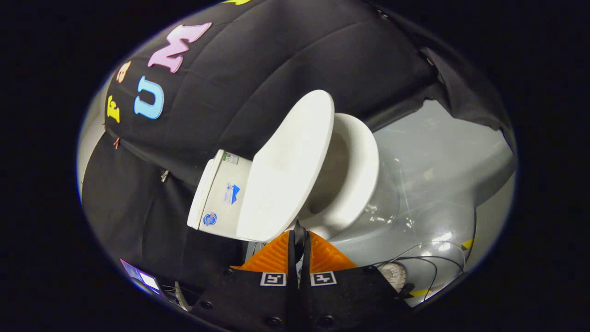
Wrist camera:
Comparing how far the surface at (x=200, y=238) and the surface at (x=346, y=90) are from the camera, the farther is the surface at (x=200, y=238).
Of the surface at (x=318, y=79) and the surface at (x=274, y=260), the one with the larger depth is the surface at (x=318, y=79).
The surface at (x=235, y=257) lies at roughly 102.3 centimeters from the camera.
